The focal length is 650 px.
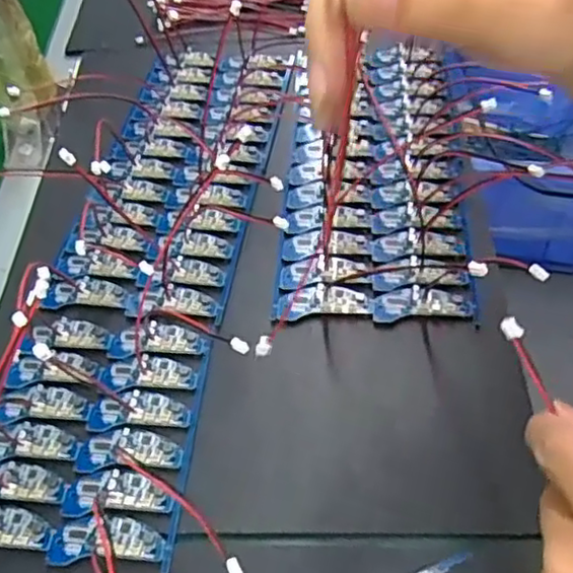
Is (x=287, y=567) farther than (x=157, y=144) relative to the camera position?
No

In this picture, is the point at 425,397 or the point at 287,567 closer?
the point at 287,567

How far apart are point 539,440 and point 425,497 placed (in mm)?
164

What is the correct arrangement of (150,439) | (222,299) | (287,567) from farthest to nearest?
(222,299), (150,439), (287,567)

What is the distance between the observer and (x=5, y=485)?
0.384 metres

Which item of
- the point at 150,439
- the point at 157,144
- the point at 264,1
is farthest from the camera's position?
the point at 264,1

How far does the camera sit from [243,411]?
0.418 metres

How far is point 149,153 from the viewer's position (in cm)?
55.2

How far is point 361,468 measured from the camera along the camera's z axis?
1.307ft

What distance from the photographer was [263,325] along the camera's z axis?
1.465 ft

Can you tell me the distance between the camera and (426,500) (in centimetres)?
38.1

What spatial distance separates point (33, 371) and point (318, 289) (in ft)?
0.657

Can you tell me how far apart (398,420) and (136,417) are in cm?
16.4

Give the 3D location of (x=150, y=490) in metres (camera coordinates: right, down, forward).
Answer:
(-0.080, 0.118, 0.378)

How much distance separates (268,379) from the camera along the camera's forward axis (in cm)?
42.9

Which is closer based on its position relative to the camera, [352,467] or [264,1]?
[352,467]

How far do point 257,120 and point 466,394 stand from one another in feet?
0.992

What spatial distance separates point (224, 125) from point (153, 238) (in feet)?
0.460

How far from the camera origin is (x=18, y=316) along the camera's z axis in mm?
283

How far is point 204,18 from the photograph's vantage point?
665 mm

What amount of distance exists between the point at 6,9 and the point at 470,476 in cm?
47.1

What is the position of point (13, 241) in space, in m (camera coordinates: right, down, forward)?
(-0.221, -0.036, 0.515)

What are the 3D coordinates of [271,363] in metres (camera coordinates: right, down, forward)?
(-0.011, 0.051, 0.435)
